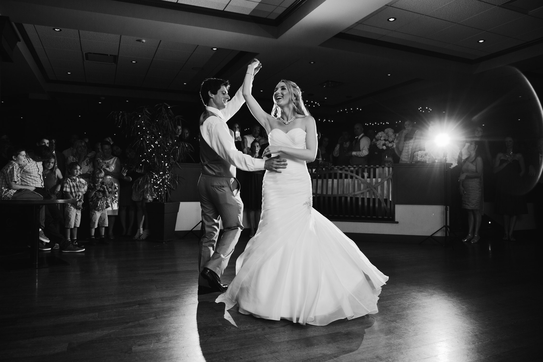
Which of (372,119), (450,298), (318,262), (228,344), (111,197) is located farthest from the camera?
(372,119)

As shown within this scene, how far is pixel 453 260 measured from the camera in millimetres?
4977

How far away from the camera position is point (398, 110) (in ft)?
38.2

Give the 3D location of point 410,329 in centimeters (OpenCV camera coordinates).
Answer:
(88, 94, 254)

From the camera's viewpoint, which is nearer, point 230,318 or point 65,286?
point 230,318

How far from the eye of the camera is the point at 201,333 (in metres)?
2.46

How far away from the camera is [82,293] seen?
335cm

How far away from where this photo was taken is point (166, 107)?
10.6m

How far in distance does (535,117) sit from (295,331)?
10.2m

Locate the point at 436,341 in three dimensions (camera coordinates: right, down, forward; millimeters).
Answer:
(962, 937, 2338)

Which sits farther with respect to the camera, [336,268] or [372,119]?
[372,119]

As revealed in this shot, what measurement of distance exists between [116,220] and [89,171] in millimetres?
1037

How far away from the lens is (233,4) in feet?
19.9

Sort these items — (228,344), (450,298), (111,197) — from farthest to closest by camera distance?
(111,197) > (450,298) > (228,344)

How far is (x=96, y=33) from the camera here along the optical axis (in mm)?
6938

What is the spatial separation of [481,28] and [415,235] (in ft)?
12.1

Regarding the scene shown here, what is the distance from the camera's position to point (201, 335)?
7.98 ft

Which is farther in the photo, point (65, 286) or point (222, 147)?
point (65, 286)

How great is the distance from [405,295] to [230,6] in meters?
4.90

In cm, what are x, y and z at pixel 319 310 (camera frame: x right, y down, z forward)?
(31, 84, 259)

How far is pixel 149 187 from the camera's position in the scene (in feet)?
21.3

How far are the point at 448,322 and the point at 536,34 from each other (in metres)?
6.52

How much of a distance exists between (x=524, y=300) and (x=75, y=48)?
8168 millimetres
